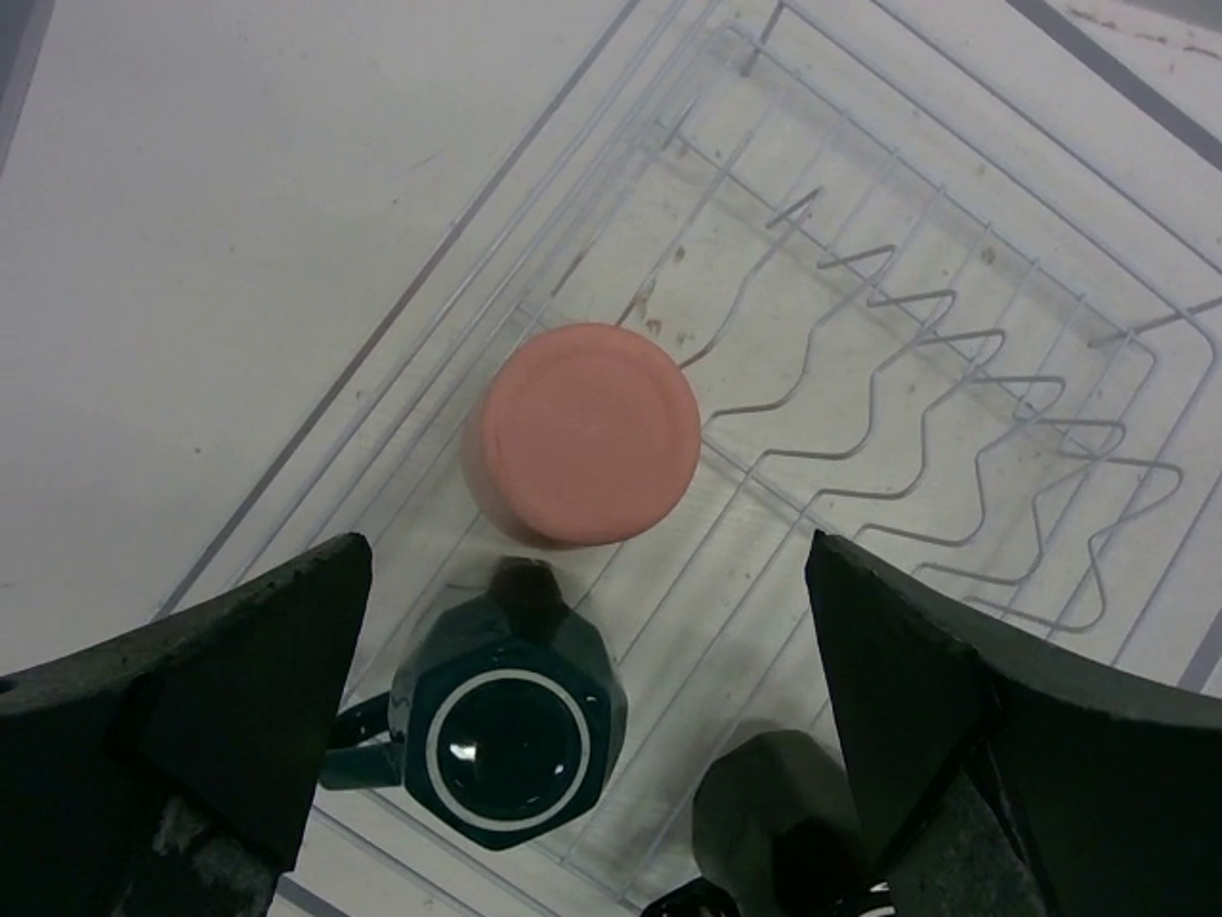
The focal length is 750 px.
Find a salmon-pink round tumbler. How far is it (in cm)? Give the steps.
Position in the image: (587, 432)
Edge pixels: (581, 323), (581, 547)
Size in pixels = 547 − 323 = 224 px
Actual size ≈ 6.0 cm
Distance = focal length × actual size / size in pixels = 750 × 6.0 / 224 = 20.1 cm
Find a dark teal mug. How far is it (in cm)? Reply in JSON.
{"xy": [510, 734], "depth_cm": 21.0}
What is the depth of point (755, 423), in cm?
36.6
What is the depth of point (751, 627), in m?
0.360
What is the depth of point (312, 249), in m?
0.347
